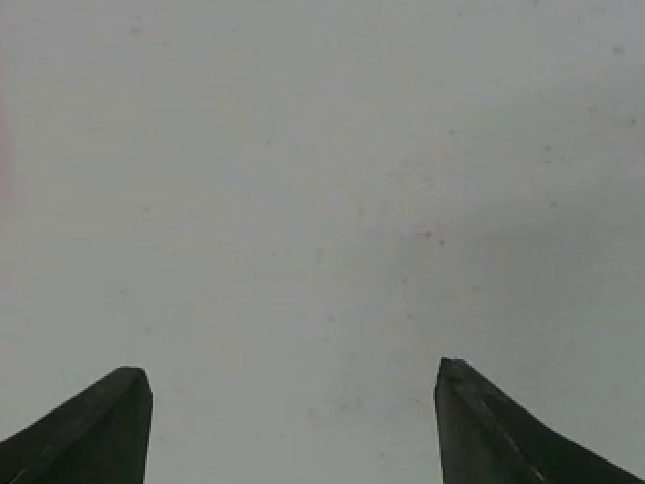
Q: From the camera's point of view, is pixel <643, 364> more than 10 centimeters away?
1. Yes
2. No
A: 1
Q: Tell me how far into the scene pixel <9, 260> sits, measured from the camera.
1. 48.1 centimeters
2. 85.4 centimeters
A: 1
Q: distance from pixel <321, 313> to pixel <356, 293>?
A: 1.8 centimeters.
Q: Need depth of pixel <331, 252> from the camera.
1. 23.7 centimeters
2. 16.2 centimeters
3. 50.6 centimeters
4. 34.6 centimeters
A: 4
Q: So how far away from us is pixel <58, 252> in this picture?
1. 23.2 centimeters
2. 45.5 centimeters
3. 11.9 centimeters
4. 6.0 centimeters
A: 2
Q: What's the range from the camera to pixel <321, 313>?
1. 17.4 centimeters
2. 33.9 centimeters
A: 2
